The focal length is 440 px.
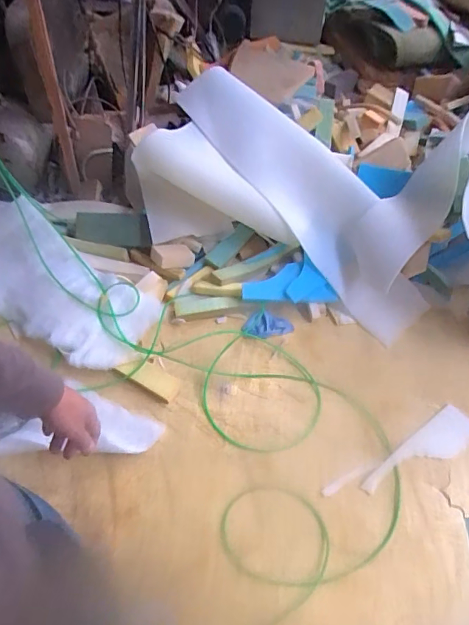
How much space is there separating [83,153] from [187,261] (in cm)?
72.0

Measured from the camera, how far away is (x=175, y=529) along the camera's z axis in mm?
1335

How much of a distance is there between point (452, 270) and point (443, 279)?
0.163 feet

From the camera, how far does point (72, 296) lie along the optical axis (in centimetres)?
171.2

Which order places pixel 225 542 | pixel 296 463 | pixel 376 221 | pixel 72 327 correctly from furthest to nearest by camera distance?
1. pixel 376 221
2. pixel 72 327
3. pixel 296 463
4. pixel 225 542

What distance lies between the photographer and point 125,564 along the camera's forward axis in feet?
4.167

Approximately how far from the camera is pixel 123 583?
1236 mm

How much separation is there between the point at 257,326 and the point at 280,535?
0.774 metres

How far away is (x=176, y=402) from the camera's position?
1.556 m

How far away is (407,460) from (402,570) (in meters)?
0.337

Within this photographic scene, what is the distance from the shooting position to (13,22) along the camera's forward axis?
6.033ft

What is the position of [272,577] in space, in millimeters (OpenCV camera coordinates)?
(110, 768, 1224)

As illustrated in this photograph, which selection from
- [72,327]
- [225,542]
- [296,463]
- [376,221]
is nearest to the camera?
[225,542]

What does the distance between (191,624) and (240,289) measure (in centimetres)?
119.8

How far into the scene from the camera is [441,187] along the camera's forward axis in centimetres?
173.8

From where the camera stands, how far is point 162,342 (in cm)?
171.7

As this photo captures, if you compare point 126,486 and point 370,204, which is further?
point 370,204

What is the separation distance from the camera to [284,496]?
4.568ft

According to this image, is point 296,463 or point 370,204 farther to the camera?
point 370,204

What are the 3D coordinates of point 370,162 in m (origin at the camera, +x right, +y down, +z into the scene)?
(0.610, -0.662, 2.016)

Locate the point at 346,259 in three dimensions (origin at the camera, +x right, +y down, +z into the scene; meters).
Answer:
(0.467, -0.214, 1.849)

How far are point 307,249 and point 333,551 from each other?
1215 millimetres

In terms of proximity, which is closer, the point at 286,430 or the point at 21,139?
the point at 286,430
